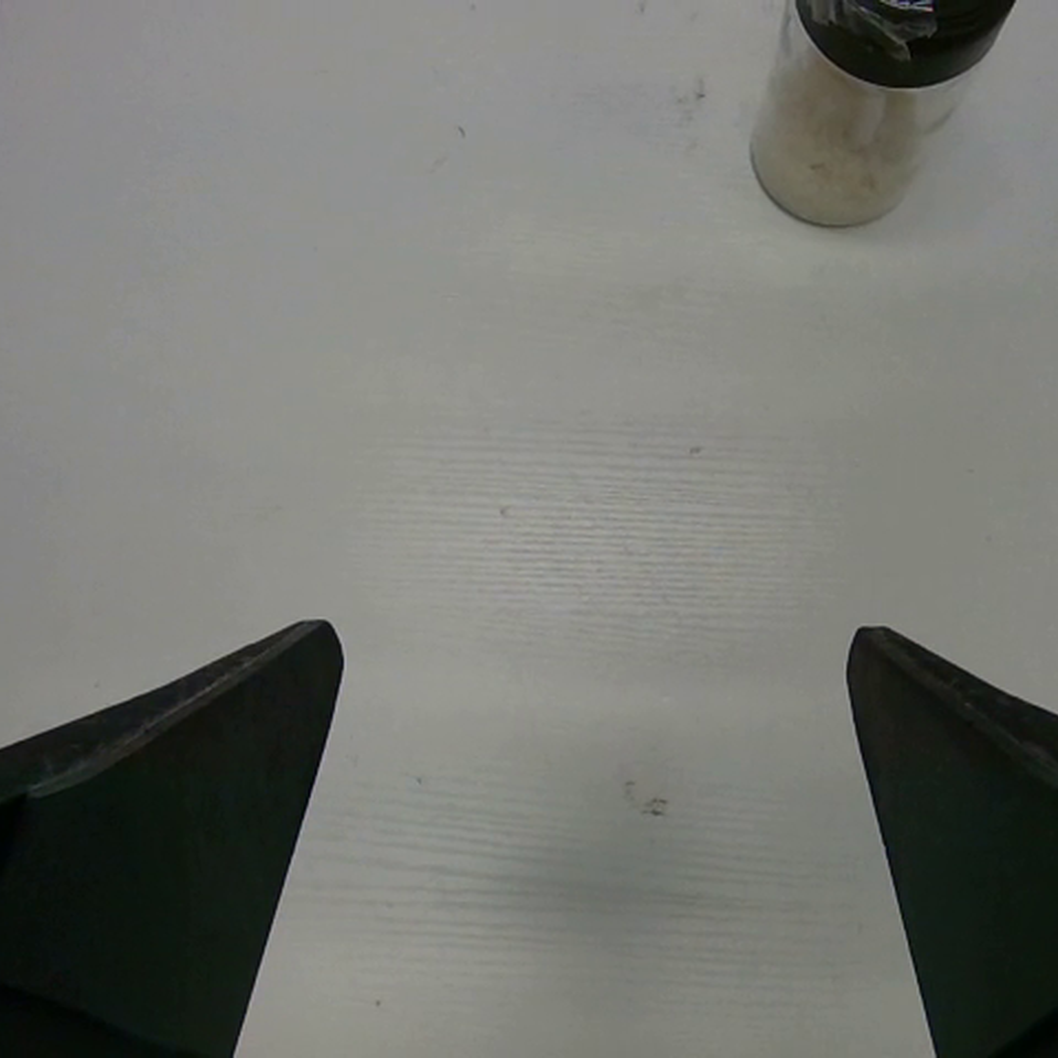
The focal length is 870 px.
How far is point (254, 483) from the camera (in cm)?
31.7
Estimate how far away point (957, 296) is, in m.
0.33
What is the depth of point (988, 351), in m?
0.32
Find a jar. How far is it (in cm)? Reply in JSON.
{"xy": [871, 76], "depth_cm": 24.4}
